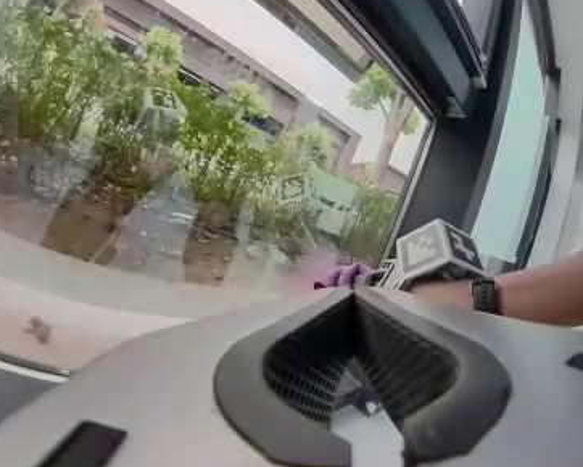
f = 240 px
Is distance camera to the spot at (x=413, y=21) smaller than 10 cm? Answer yes or no.
=> No
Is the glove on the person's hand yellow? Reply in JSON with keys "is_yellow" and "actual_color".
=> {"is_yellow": false, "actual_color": "purple"}
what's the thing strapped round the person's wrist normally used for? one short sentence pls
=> It looks like a watch, which is normally used for telling the time.
Give me the range from the camera to the point at (x=340, y=276). (Unit: centimetres) Just the number.
=> 39
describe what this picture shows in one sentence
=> A gripper with dark ridged fingers is in front of a window, with a person's arm and a black-and-white marker cube nearby, and green plants and a building visible outside.
